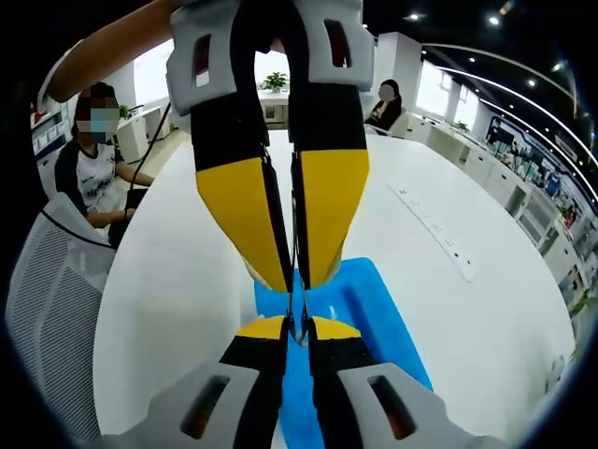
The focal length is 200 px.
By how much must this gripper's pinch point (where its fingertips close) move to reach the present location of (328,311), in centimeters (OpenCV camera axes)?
(2.6, 2.9, 7.9)

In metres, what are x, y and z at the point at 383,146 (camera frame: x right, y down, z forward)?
(0.322, -0.323, 0.679)

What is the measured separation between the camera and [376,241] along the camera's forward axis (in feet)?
0.969

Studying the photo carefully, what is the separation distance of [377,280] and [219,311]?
6.80 inches

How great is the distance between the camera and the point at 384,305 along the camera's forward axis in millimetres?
169

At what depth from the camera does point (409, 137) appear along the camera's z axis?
9.700 feet

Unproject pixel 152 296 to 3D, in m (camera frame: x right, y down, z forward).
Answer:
(-0.189, 0.087, 0.189)

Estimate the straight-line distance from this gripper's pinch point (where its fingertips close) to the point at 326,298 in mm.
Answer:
95

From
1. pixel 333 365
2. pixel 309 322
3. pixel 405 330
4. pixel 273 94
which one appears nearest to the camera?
pixel 333 365

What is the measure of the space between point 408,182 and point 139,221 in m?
0.631

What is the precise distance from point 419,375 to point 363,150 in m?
0.177

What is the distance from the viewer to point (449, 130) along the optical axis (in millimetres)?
2144

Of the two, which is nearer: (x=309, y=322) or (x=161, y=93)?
(x=309, y=322)

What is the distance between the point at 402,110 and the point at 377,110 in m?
0.296

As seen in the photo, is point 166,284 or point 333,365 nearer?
point 333,365

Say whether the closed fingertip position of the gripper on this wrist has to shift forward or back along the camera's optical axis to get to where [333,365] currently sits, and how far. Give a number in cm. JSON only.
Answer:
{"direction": "back", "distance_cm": 6.5}

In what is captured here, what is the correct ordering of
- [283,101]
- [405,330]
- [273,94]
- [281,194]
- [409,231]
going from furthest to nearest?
[273,94] → [283,101] → [281,194] → [409,231] → [405,330]

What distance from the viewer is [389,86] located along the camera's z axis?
1.522m

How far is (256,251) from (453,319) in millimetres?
287

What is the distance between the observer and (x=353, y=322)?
195mm

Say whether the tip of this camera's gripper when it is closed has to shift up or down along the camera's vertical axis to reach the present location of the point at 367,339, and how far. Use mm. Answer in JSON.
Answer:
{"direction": "down", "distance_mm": 55}

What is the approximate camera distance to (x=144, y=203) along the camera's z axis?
0.325 metres

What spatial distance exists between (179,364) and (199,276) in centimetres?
11.6

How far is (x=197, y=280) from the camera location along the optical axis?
0.722 ft

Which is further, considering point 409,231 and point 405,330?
point 409,231

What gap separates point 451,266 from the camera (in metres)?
0.262

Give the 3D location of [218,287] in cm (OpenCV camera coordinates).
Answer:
(-10.0, 7.1, 21.7)
